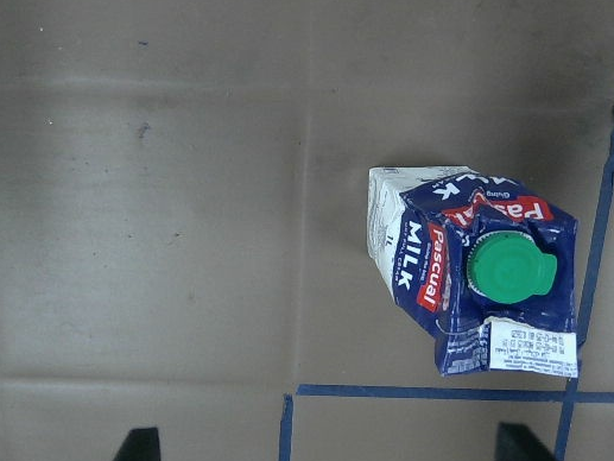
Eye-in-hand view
Prompt: Farther one, point [102, 55] or point [271, 441]?
Response: point [271, 441]

Prompt: Taking 0.2m as the threshold, is point [19, 244] beyond it from the camera? Yes or no?
Response: Yes

Prompt: Camera-to-point [532, 127] range in metres?
Response: 0.419

Prompt: Find the depth of point [377, 137]. I need it in metres.
Response: 0.414

Prompt: What depth does the camera see point [203, 229] at in metres?
Response: 0.423

Prompt: Can you tell how far point [32, 403] is from the camera in metres?
Response: 0.448

Prompt: Work out how far point [203, 229] is from point [32, 403]. I need it in metres.
Response: 0.209

